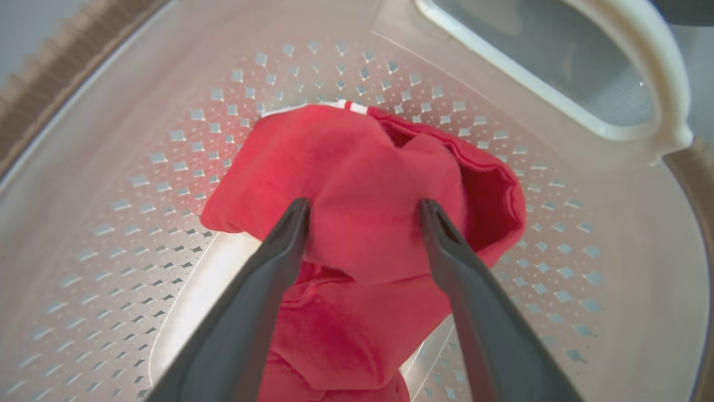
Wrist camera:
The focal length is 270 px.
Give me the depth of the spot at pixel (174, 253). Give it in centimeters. 15.9 cm from the camera.
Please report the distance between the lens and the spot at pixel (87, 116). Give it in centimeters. About 9.2 cm.
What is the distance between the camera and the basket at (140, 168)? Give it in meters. 0.120 m or so.
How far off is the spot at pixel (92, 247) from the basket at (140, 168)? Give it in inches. Around 1.6 in, point to point.
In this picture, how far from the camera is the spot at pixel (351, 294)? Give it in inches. Depth: 5.0 in.
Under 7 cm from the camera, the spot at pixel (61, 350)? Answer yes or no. no
